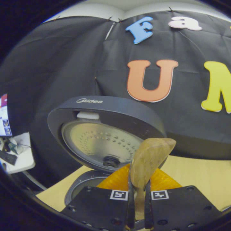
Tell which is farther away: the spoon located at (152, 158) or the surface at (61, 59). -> the surface at (61, 59)
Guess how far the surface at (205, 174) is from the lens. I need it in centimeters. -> approximately 30.1 centimeters
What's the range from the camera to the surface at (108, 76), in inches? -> approximately 29.1 inches
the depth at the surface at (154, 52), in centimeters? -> approximately 53.3 centimeters
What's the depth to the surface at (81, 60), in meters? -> approximately 0.619 meters
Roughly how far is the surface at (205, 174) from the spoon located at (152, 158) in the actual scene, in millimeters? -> approximately 556 millimeters
